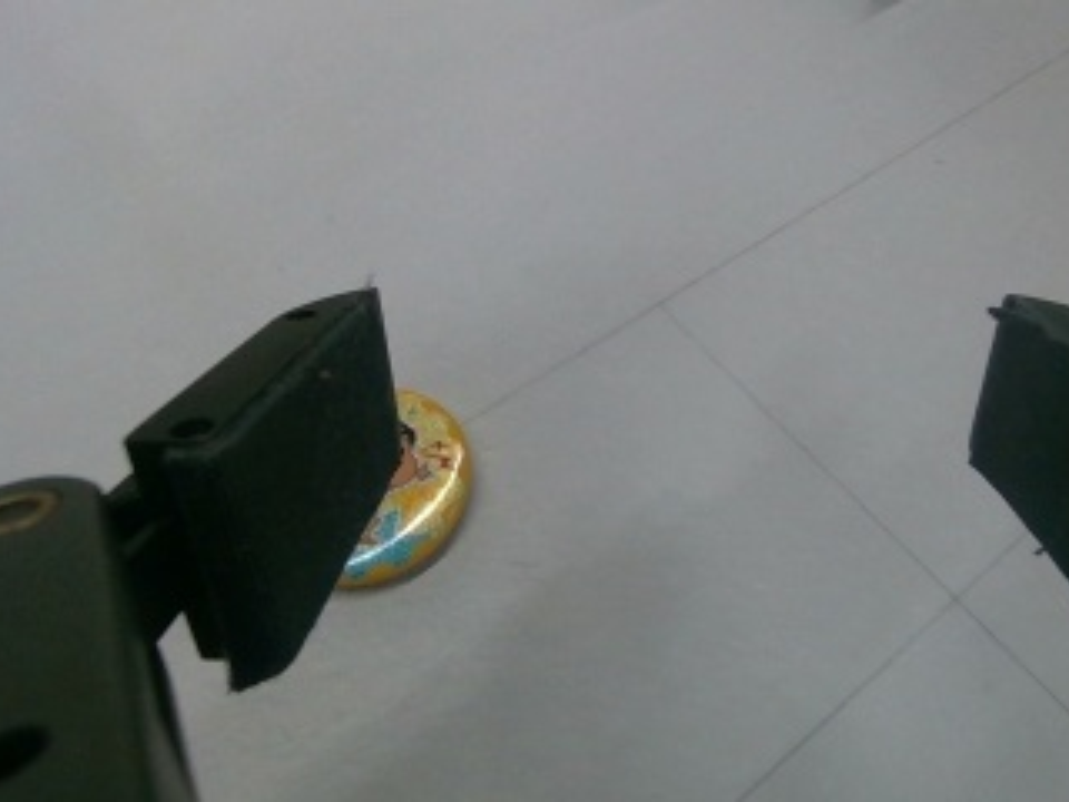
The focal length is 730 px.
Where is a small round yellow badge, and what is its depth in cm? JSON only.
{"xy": [415, 522], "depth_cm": 14.3}
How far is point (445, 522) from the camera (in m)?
0.144
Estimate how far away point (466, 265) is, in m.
0.186
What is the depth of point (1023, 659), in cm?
13.4
